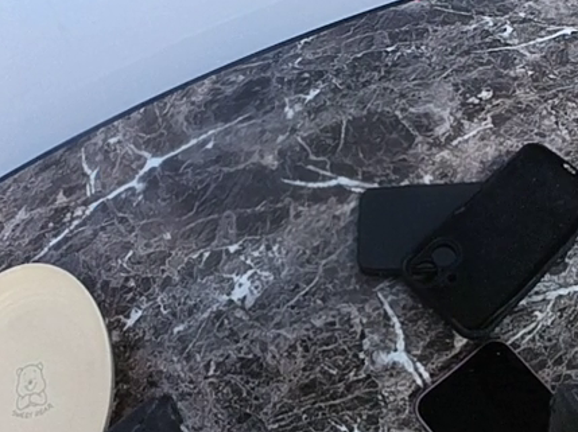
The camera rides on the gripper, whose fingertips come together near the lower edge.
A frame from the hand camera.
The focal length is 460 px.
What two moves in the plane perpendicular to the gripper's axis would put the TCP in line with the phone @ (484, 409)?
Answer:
7.3 cm to the right, then 13.6 cm down
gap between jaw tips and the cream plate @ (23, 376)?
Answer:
33.6 cm
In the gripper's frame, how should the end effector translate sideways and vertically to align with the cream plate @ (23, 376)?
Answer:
26.4 cm to the left, then 16.6 cm down
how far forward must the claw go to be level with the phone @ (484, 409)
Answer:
10.5 cm
